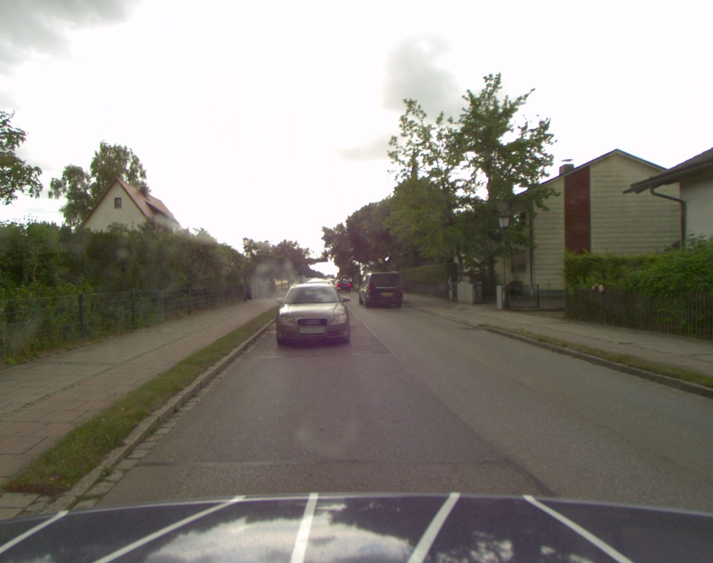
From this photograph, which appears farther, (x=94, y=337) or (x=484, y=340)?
(x=484, y=340)

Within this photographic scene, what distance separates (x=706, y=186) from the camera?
48.6 ft

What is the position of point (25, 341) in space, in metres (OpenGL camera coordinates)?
(-6.23, -1.13, -7.18)

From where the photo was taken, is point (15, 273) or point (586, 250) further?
point (586, 250)

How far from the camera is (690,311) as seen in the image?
32.0 ft

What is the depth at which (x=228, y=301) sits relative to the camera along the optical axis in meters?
22.4

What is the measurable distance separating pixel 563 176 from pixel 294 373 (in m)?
23.8

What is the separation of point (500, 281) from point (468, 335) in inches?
791

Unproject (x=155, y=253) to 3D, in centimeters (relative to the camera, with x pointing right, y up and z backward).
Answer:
(-721, 99, -1414)

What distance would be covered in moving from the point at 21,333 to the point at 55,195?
44971 mm

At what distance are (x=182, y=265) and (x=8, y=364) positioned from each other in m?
11.3

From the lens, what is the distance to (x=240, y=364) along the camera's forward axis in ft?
27.0

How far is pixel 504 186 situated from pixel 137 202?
2629 centimetres

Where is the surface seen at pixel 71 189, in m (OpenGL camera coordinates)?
(-31.15, 9.96, -42.41)

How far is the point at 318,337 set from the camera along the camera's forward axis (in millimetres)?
8934

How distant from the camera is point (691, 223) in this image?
15.4m

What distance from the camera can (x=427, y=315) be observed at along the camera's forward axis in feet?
61.2

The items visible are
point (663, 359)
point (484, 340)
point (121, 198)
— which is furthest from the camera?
point (121, 198)

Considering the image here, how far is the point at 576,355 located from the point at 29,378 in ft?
31.9

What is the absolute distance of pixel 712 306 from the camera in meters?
9.31

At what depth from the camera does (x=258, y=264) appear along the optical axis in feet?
112

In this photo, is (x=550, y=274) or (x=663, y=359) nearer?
(x=663, y=359)

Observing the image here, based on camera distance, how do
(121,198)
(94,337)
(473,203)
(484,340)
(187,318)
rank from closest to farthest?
(94,337)
(484,340)
(187,318)
(473,203)
(121,198)
